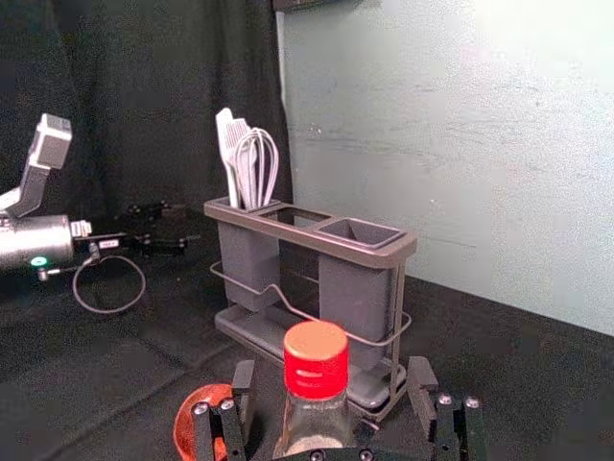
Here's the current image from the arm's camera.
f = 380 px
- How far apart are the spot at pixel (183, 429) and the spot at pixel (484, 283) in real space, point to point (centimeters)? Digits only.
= 71.4
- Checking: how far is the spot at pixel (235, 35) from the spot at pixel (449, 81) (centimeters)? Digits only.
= 53.1
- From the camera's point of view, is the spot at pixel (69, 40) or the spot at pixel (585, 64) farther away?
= spot at pixel (69, 40)
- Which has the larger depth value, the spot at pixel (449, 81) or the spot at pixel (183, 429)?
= spot at pixel (449, 81)
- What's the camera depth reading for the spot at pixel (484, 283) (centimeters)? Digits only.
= 82.7
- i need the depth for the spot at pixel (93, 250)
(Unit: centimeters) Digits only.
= 45.6
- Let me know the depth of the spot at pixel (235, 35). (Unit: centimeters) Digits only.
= 93.4
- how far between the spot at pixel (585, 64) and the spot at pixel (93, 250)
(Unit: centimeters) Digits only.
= 78.9
